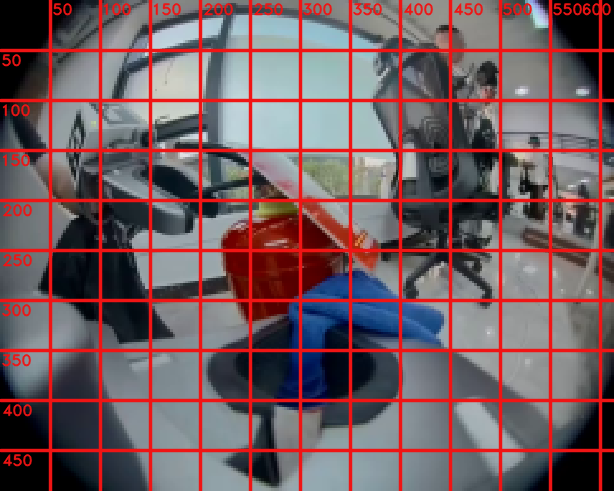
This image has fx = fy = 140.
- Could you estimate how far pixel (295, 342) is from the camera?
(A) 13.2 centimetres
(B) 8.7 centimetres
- B
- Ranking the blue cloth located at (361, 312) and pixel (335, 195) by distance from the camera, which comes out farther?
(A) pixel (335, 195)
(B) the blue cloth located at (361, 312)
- A
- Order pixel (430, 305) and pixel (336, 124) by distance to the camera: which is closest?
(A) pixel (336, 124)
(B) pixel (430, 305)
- B
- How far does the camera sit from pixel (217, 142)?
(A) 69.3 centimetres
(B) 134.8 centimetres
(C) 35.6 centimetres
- A
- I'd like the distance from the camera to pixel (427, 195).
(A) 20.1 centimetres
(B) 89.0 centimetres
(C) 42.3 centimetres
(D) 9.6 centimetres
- C
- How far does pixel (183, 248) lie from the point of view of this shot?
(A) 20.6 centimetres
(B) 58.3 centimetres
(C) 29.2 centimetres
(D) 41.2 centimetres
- B
